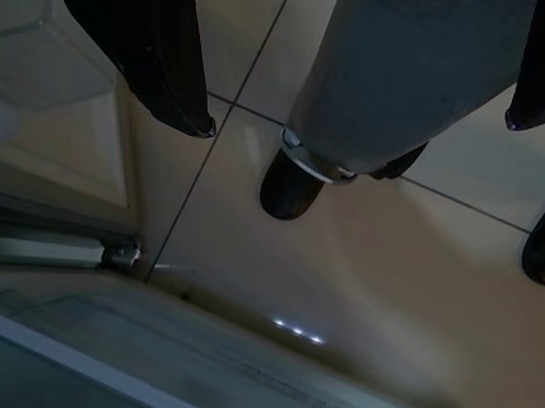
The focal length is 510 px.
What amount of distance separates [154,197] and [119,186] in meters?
0.083

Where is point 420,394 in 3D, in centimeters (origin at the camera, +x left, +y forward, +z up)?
(-17.9, 59.3, -23.0)

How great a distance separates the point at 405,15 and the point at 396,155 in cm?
11.1

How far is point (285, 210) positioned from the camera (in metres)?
0.618

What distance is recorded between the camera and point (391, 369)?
1.967ft

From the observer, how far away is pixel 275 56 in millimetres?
654

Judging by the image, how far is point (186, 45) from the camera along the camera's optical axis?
95 millimetres

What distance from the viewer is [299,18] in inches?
25.84

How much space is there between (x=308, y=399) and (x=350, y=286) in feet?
0.564

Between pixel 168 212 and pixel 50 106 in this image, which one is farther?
pixel 168 212

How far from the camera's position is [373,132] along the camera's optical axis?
21.1 cm

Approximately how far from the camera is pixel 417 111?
0.176 m

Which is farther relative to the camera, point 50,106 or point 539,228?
point 539,228

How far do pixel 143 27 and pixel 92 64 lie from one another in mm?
241

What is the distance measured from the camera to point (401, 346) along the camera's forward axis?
602mm

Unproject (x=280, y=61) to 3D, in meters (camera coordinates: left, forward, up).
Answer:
(-0.012, 0.653, 0.184)

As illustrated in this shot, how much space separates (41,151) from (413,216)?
417 mm

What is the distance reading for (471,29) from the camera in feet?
0.407

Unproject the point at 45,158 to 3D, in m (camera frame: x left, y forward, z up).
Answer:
(0.181, 0.419, 0.037)

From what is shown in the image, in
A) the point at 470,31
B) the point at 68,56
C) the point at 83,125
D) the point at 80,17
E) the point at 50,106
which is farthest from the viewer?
the point at 83,125

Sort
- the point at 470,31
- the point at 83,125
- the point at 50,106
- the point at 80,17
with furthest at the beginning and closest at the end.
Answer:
the point at 83,125 → the point at 50,106 → the point at 470,31 → the point at 80,17

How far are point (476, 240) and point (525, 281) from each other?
3.04 inches

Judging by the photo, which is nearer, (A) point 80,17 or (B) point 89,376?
(A) point 80,17
